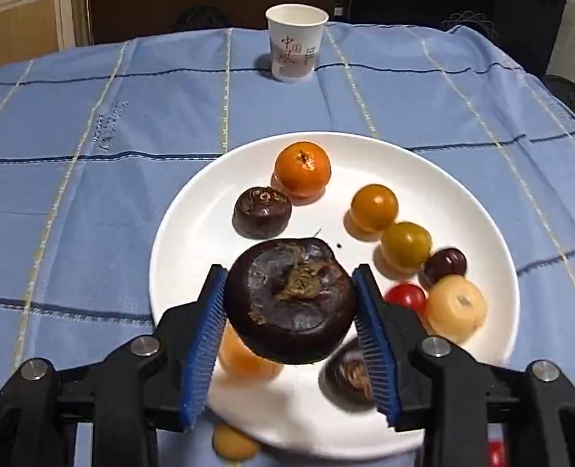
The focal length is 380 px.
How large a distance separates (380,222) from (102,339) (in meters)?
0.216

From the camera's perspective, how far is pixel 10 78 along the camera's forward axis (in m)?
0.409

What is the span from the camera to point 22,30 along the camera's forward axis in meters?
0.862

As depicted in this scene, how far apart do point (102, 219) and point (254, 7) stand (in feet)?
3.454

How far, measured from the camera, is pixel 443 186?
298 mm

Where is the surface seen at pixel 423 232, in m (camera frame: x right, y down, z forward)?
(0.096, 0.001, 0.255)

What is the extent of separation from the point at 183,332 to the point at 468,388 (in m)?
0.066

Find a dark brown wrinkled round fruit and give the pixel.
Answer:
[292, 299]

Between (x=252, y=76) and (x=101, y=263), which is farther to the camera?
(x=252, y=76)

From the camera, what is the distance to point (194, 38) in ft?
1.587

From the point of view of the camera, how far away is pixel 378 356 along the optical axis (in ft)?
0.288

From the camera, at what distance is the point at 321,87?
1.415ft

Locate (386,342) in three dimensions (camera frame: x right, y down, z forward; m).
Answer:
(0.024, 0.027, 0.088)

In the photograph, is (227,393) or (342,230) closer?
(227,393)

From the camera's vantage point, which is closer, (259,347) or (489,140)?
(259,347)

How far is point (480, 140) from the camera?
1.277ft

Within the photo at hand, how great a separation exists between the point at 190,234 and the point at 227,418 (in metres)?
0.129

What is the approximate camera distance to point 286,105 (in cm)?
40.4
